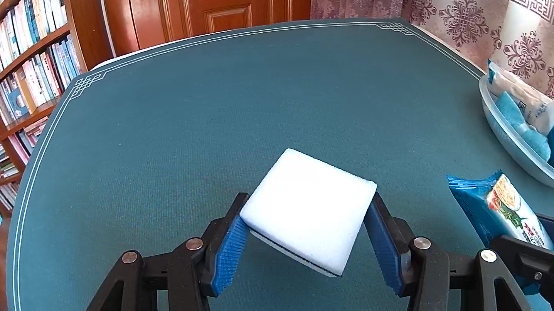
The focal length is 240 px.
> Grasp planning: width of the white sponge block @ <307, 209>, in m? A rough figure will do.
About 0.05 m.
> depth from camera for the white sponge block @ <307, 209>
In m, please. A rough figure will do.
0.10 m or so.
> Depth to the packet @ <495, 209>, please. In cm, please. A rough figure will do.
10 cm.
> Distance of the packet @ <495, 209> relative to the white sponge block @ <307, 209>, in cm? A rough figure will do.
They're about 11 cm apart.
